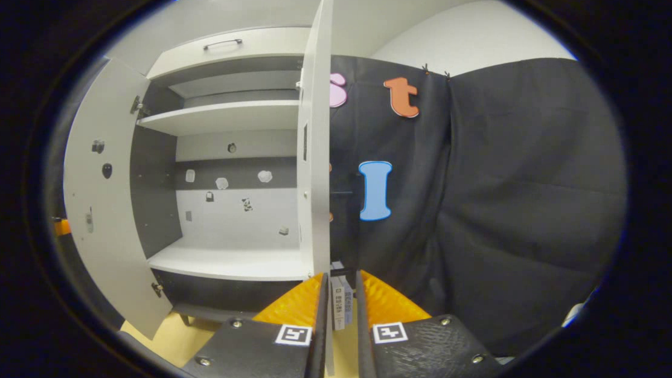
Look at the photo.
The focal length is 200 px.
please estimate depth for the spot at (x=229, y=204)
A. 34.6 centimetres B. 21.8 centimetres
A
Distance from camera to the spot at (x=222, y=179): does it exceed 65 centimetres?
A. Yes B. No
B
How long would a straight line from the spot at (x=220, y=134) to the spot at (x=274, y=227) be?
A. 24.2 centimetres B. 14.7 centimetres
A
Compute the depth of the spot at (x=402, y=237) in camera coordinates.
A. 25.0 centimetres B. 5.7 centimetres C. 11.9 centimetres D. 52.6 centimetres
D
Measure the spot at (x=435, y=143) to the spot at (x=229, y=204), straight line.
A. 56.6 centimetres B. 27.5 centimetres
A
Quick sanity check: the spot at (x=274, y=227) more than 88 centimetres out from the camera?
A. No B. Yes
A
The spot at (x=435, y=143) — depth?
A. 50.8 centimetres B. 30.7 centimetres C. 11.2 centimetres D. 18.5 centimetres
A
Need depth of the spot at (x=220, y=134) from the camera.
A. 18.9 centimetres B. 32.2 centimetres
B
